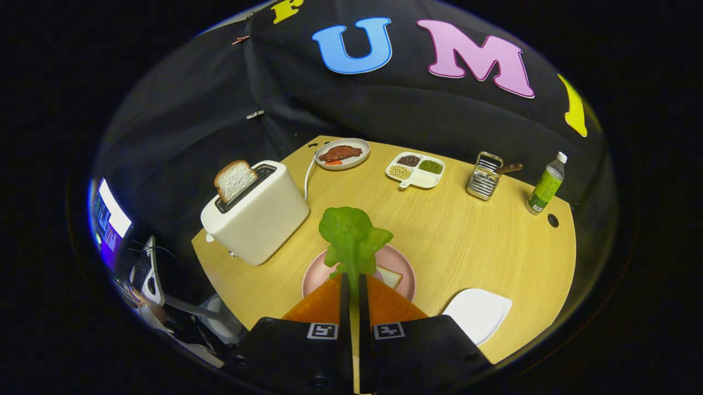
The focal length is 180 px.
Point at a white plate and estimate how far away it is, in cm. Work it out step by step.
Pixel: (357, 143)
Endpoints: (315, 161), (370, 147)
Size in pixels = √((370 − 315)² + (161 − 147)²) = 57 px
Real size ≈ 21.0 cm
Depth = focal length × real size ÷ size in pixels = 180 × 21.0 ÷ 57 = 66.3 cm
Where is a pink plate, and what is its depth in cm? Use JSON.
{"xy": [391, 259], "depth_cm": 31.1}
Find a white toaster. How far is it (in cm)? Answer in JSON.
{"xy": [252, 223], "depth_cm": 29.9}
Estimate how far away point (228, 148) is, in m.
0.730
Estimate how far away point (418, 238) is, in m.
0.357
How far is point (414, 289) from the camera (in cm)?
25.6
